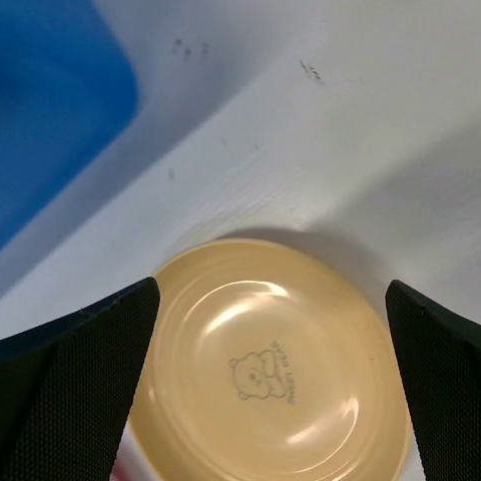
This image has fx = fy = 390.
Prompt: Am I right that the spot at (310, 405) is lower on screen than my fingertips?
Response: Yes.

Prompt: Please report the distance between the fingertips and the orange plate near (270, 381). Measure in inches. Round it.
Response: Around 6 inches, I'd say.

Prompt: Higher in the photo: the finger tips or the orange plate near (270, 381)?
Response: In the photo, the finger tips appear higher than the orange plate near (270, 381).

